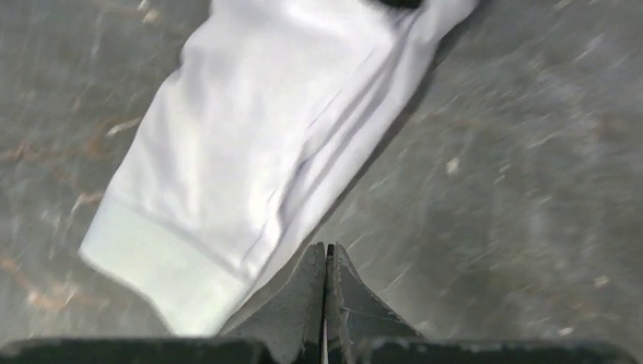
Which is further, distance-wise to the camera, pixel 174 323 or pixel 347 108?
pixel 174 323

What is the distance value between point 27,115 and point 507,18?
24.5 cm

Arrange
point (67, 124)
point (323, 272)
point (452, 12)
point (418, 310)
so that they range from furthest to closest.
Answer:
point (67, 124) > point (418, 310) > point (452, 12) > point (323, 272)

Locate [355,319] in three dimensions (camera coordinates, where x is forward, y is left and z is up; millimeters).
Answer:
(85, -6, -25)

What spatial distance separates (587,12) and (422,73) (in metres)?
0.066

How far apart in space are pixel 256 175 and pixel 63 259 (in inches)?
5.13

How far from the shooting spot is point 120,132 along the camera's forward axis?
241 mm

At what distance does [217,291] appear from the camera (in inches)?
8.10

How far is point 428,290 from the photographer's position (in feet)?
0.651

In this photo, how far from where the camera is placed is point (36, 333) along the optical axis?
259 mm

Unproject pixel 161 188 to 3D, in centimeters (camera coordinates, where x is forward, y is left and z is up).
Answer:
(21.1, 7.1, -0.3)

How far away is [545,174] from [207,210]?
0.461 feet

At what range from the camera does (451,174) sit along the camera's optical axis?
19.5 cm

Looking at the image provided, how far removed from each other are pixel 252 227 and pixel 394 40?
3.73 inches

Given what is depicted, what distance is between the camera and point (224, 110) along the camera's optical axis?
0.202m

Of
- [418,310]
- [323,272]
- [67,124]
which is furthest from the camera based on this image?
[67,124]

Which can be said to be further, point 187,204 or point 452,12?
point 187,204

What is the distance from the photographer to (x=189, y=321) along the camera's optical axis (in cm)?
21.2

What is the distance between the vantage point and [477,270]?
0.632 feet

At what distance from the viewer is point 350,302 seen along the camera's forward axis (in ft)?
0.311

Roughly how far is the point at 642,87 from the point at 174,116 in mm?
187

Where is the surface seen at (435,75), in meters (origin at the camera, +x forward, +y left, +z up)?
(0.197, -0.047, 0.044)
